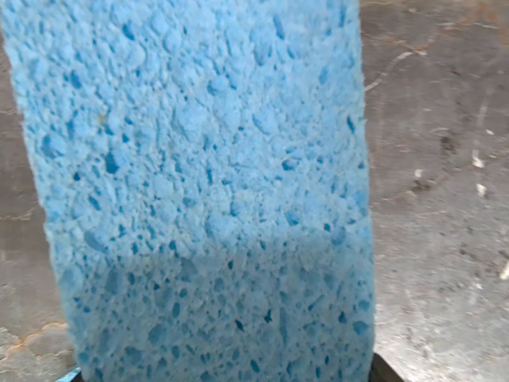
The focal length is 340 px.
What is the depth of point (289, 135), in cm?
7.7
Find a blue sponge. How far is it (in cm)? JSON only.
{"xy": [186, 61], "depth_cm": 7.3}
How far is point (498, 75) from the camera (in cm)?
16.9
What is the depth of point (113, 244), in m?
0.075
